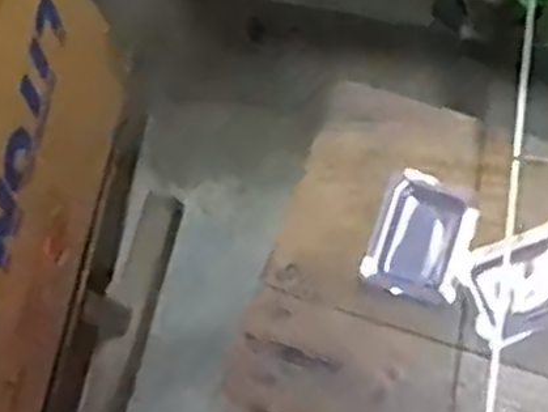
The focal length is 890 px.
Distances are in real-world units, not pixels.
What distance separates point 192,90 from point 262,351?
619 mm

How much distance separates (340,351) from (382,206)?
107 mm

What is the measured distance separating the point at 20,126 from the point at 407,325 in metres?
0.34

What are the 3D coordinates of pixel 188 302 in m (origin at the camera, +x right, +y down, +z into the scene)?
(-0.104, 0.120, 1.123)

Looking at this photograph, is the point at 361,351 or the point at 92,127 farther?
the point at 92,127

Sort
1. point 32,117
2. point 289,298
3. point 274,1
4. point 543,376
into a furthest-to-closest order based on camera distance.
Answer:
point 274,1, point 32,117, point 289,298, point 543,376

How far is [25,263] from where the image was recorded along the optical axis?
75.6 cm

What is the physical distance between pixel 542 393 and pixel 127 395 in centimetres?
63.7

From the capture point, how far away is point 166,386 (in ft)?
3.60

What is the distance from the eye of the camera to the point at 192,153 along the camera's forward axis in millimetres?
1191

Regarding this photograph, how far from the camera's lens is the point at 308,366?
0.62 metres

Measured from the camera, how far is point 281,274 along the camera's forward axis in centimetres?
65.1

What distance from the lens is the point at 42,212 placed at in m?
0.79

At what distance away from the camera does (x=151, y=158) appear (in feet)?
3.97

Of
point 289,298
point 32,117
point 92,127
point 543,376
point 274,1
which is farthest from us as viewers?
point 274,1

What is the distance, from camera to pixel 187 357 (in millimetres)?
1101

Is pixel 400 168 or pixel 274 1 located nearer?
pixel 400 168

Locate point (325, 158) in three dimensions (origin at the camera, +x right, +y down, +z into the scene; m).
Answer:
(0.038, -0.035, 0.658)

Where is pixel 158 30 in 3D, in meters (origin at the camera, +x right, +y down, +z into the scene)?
(-0.156, -0.241, 1.243)

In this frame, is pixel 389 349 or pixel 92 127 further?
pixel 92 127

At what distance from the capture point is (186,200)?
115.2 cm

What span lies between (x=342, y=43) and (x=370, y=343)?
0.53 meters

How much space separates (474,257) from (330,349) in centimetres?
12.1
